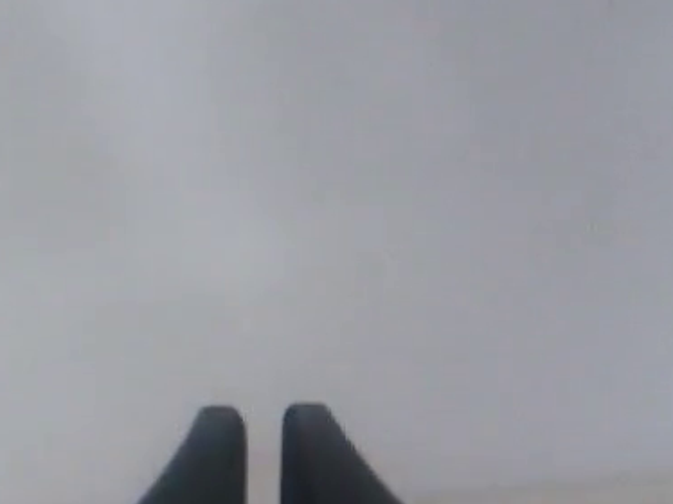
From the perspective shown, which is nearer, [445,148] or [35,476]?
[445,148]

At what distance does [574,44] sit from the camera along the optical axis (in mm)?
479

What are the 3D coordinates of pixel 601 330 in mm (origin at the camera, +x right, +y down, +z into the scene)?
(159, 47, 549)

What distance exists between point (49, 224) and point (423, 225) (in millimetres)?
234

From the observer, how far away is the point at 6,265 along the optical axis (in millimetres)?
568

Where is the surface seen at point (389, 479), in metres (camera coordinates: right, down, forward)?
(0.036, 0.157, 0.616)

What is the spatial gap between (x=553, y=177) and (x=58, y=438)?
388 millimetres

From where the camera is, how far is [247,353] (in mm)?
583

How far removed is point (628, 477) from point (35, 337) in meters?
0.41

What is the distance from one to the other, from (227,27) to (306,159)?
87 millimetres

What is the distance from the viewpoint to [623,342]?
1.809ft

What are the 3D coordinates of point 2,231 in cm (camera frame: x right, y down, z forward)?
(-21.5, -1.3, 55.6)

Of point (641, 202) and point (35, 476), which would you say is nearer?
point (641, 202)

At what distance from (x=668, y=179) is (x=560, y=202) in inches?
2.23

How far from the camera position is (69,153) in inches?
20.74

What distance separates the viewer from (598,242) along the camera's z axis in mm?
526

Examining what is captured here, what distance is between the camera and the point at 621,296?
0.54 metres

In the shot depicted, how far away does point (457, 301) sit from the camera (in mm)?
551

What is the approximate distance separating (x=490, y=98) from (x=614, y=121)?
0.07 m

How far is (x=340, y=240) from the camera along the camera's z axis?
0.54 meters

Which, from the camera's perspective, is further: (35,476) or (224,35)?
(35,476)
